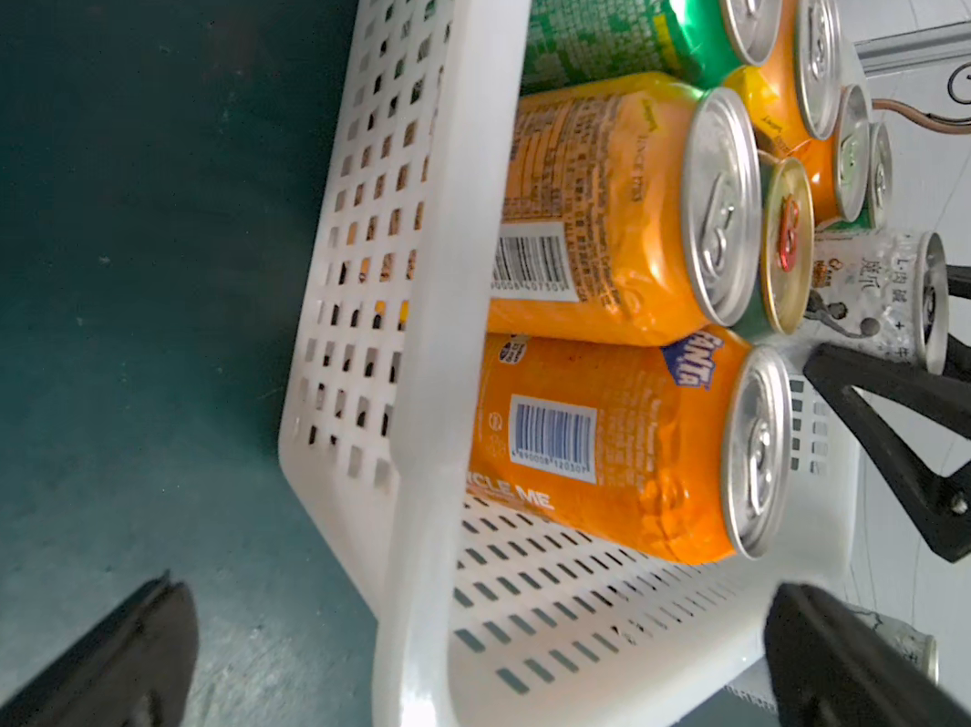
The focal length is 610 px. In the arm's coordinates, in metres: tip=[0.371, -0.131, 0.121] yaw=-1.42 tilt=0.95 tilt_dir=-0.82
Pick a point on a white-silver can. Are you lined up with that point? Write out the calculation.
White-silver can: pixel (872, 286)
Where the gripper would land if it went straight down: (448, 603)
Offset right in the picture ≈ 0.196 m
Offset up in the picture ≈ 0.047 m
Picture right, in the arm's axes = (cos(yaw), sin(yaw)) = (cos(-1.42), sin(-1.42)) = (0.150, -0.989)
Picture up, in the arm's axes = (-sin(yaw), cos(yaw)) = (0.989, 0.150)
Move = offset right × picture right + offset up × picture up = 0.196 × (0.150, -0.989) + 0.047 × (0.989, 0.150) = (0.076, -0.187) m
New position = tip + move = (0.371, -0.131) + (0.076, -0.187) = (0.447, -0.318) m
Distance to move = √(0.076² + (-0.187)²) = 0.202 m
Lined up (within 0.02 m)? 0.202 ≥ 0.02, so no
